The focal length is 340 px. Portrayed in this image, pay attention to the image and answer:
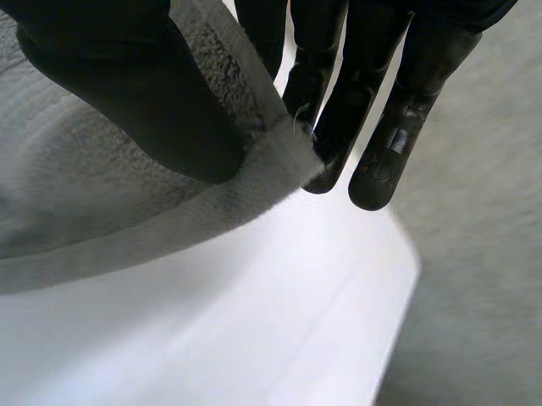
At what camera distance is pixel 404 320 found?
774mm

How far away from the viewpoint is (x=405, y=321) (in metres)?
0.773
